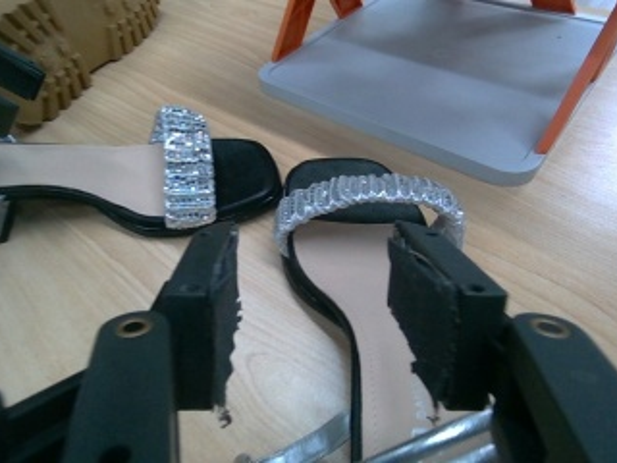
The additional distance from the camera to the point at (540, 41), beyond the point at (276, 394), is 19 centimetres.
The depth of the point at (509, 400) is 7 centimetres.
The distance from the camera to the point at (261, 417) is 19 centimetres.
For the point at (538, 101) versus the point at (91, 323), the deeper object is the point at (538, 101).
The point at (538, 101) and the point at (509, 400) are 32 centimetres apart.
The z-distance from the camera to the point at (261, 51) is 42 centimetres.
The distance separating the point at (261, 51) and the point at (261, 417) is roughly 36 centimetres.
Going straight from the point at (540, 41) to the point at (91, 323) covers 43 centimetres.
